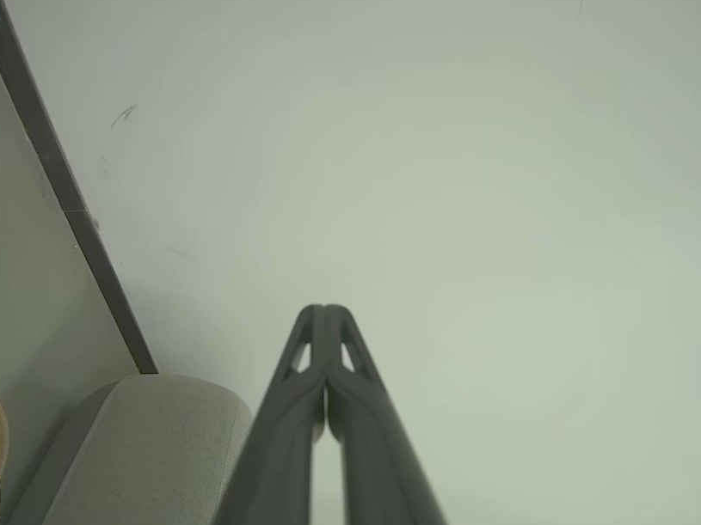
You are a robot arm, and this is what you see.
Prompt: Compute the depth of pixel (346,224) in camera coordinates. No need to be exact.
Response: About 31 inches

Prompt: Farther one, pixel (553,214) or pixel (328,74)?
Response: Pixel (553,214)

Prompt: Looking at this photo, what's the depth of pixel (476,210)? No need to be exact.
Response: About 31 inches

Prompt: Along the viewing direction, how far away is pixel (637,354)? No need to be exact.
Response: About 38 inches

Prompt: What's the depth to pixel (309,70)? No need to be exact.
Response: About 27 inches

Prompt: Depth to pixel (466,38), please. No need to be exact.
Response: About 26 inches

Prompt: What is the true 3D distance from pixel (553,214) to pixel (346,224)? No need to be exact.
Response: About 15 inches

